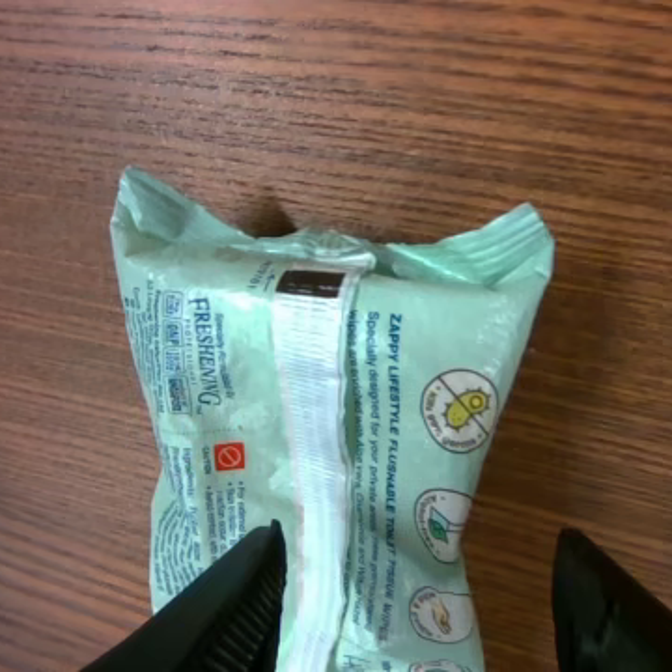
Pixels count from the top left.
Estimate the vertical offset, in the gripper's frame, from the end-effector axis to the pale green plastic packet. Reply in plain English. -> 3.5 centimeters up in the tool frame.
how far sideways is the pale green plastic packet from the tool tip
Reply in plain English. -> Looks like 2.8 centimeters left.
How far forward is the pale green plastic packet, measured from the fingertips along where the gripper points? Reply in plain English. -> 1.7 centimeters or so.
